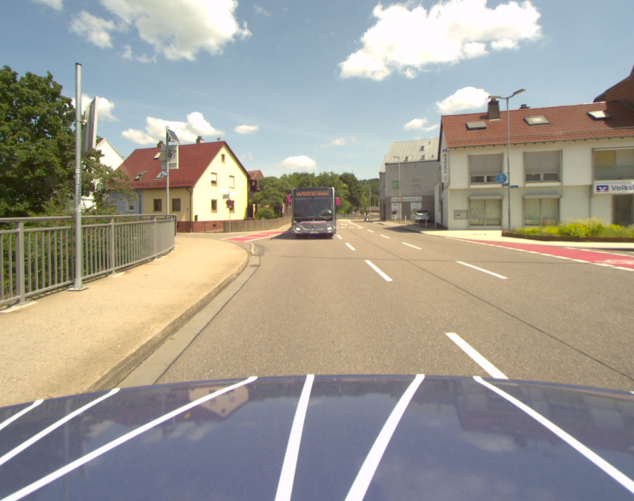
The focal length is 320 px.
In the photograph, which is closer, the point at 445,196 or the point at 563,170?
the point at 563,170

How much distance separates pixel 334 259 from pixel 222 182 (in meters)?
25.1

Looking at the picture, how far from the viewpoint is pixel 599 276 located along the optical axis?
7.93 metres

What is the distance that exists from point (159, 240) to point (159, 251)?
1.04ft

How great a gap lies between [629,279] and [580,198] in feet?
58.6

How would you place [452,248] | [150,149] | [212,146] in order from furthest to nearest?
1. [150,149]
2. [212,146]
3. [452,248]

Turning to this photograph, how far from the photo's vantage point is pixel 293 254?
12.6 m

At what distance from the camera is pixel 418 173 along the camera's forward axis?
44.9 metres

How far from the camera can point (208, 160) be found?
31179 millimetres

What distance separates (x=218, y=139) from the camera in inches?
1297

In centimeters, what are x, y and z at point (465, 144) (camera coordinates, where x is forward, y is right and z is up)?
(2234, 1040, 747)

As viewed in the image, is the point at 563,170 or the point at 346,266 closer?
the point at 346,266

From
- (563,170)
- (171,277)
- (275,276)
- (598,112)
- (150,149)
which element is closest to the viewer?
(171,277)

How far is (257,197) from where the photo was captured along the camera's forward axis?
3637 cm

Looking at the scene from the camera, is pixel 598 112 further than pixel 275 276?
Yes

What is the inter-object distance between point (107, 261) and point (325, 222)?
12780 millimetres

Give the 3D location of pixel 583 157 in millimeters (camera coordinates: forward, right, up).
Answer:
(20878, 17268, 6062)

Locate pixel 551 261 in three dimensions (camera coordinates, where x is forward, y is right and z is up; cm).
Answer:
(1013, 710, -31)

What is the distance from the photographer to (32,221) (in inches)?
755

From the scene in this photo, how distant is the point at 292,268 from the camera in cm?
963

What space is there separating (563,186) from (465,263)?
16.9 meters

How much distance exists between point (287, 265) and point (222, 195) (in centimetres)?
2562

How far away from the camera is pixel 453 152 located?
2284cm
